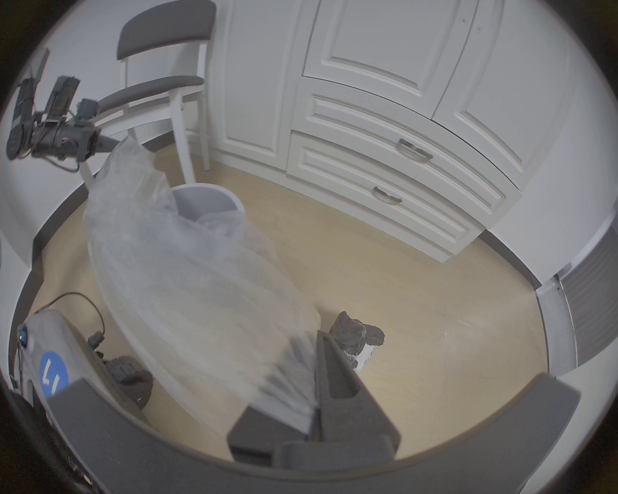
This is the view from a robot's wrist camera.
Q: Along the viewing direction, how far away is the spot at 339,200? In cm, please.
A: 65.7 centimetres
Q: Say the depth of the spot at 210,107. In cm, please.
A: 53.3 centimetres
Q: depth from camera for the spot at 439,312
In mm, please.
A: 485 millimetres
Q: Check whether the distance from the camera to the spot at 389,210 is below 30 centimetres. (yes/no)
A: No
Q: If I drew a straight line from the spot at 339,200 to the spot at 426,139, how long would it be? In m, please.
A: 0.381 metres
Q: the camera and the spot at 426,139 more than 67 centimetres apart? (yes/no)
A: No
